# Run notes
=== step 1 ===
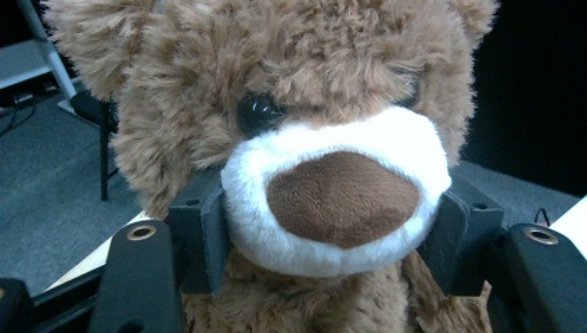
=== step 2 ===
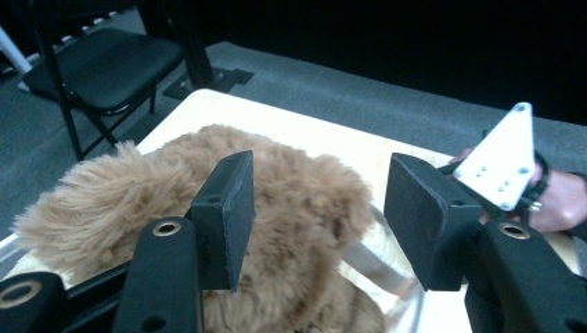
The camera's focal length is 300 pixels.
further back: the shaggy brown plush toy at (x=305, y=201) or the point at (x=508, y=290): the shaggy brown plush toy at (x=305, y=201)
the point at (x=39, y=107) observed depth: 147.3 centimeters
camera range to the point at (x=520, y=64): 113.5 centimeters
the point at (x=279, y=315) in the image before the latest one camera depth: 10.1 centimeters
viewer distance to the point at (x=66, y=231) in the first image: 108.8 centimeters
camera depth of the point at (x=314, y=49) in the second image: 150.1 centimeters
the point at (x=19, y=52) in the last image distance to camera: 138.5 centimeters
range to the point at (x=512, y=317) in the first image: 6.5 centimeters
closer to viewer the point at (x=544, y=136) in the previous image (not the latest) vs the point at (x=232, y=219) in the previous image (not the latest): the point at (x=232, y=219) in the previous image (not the latest)
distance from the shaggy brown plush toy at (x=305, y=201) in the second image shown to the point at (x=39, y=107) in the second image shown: 186.8 centimeters
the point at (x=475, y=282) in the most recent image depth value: 7.1 centimeters
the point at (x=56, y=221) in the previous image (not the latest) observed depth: 111.6 centimeters
